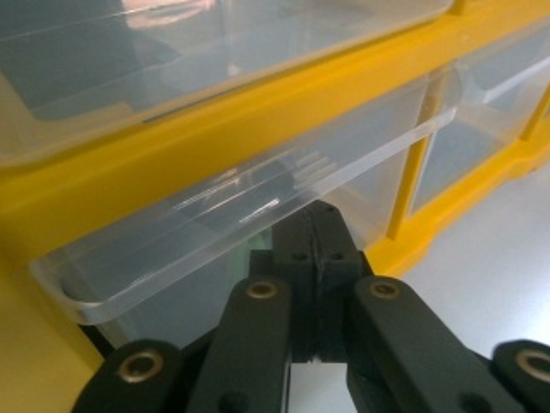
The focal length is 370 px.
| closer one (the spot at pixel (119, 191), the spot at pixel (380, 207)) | The spot at pixel (119, 191). |
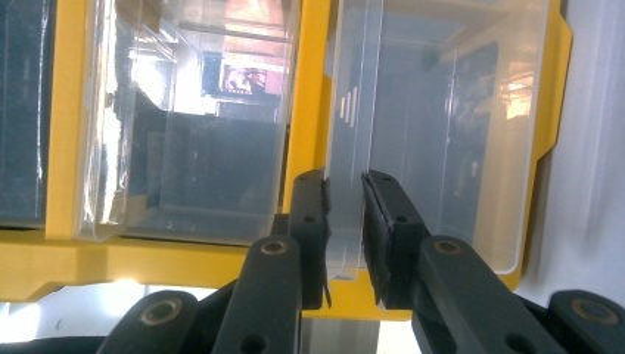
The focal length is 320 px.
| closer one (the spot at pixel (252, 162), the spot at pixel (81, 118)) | The spot at pixel (81, 118). |
